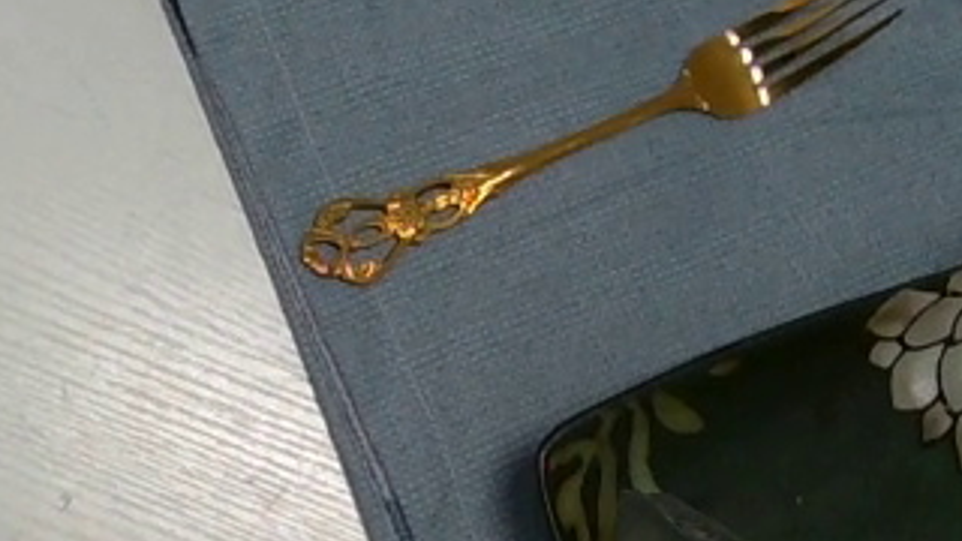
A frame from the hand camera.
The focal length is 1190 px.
| the gold fork at [719, 76] distance to camera | 37.2 centimetres |
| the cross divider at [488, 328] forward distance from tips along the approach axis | not in the image |
